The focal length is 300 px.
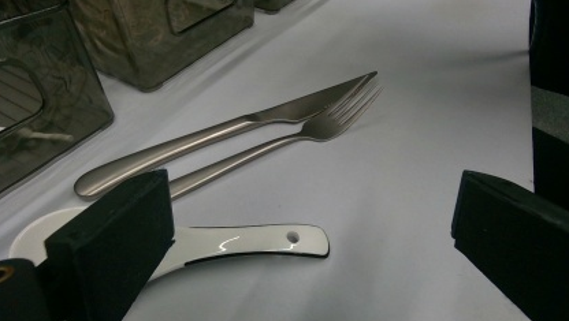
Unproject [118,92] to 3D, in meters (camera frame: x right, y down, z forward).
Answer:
(-0.126, -0.052, 0.223)

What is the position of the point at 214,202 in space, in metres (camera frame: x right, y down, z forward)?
(-0.039, 0.024, 0.165)

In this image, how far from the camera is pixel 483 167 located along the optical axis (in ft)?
0.646

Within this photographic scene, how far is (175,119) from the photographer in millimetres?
208

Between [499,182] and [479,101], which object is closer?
[499,182]

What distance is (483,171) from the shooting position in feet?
0.638

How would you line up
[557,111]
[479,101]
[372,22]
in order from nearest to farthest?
[479,101] → [372,22] → [557,111]

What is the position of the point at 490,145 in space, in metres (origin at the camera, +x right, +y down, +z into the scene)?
(0.148, -0.011, 0.212)

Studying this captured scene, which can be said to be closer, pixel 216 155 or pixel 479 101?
pixel 216 155

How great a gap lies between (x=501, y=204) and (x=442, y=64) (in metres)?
0.260

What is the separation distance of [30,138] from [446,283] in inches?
9.03

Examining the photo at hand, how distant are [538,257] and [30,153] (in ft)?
0.723

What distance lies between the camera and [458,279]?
0.476 ft

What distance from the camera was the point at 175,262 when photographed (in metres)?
0.140

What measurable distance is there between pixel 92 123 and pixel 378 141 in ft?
0.622

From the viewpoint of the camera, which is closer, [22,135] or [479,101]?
[22,135]

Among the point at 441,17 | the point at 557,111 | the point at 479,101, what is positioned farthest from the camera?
the point at 557,111

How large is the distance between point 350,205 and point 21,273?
0.144 metres

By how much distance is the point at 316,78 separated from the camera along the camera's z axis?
25.3 cm

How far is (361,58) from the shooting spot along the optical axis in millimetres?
282

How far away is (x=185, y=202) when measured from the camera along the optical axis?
163 millimetres

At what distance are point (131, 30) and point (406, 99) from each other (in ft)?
0.685

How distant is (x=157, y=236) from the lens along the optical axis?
0.080 meters
